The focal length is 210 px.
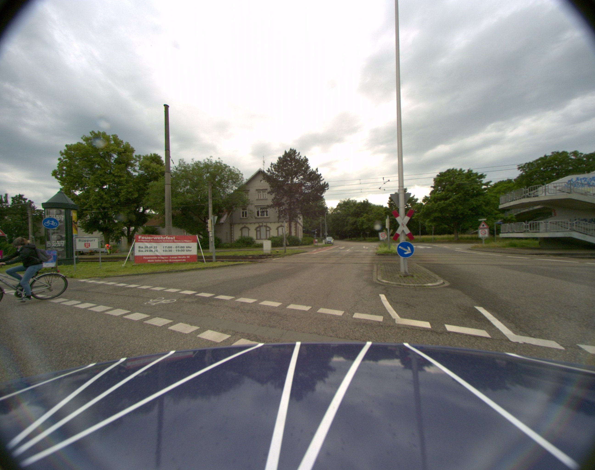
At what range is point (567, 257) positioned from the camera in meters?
14.1

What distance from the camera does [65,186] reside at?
35414mm

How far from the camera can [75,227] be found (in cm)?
1514

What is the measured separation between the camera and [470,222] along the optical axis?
3605 cm

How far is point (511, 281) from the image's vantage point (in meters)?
7.10

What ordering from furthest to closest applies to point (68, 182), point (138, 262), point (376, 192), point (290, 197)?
point (68, 182), point (290, 197), point (376, 192), point (138, 262)

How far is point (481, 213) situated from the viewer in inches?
1415

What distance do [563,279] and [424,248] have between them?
18.4 m

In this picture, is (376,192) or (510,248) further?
(510,248)

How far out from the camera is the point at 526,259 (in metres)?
13.3

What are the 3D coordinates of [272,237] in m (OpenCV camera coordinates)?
(-4.47, 0.44, 37.15)

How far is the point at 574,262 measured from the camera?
11.7 m

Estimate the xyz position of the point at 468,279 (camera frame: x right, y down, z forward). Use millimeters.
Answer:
(6320, 1651, 7687)

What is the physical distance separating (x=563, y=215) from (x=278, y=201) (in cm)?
3013

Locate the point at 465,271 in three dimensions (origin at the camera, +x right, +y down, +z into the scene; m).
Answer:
(7.62, 1.66, 9.42)

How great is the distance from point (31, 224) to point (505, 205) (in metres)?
76.5

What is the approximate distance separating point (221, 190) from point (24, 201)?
42.2 metres

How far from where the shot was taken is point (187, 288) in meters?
7.11

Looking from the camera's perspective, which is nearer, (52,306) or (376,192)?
(52,306)

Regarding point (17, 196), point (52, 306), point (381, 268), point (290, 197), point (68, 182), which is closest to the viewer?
point (52, 306)

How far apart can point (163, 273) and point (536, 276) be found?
1591 centimetres

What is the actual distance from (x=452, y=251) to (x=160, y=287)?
24.0 meters

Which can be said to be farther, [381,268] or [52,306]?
[381,268]
